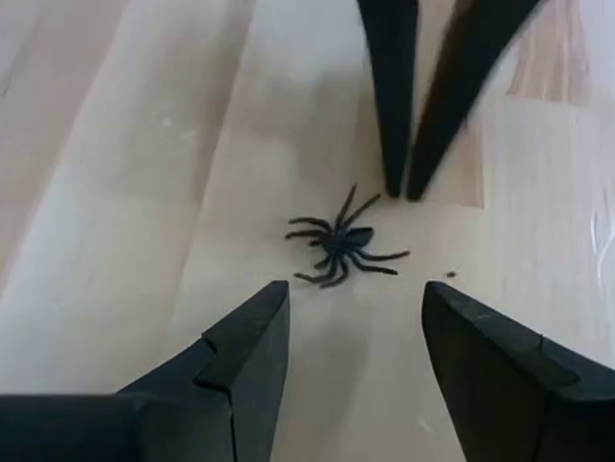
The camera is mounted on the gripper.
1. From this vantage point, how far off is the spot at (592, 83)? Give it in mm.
Somewhere near 159 mm.
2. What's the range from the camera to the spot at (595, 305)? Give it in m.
That's 0.124 m.
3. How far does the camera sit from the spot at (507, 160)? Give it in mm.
143 mm or so.
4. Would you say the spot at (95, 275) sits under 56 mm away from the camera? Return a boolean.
False
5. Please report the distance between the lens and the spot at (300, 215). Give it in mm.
That's 131 mm.
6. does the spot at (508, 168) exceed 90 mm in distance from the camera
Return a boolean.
True
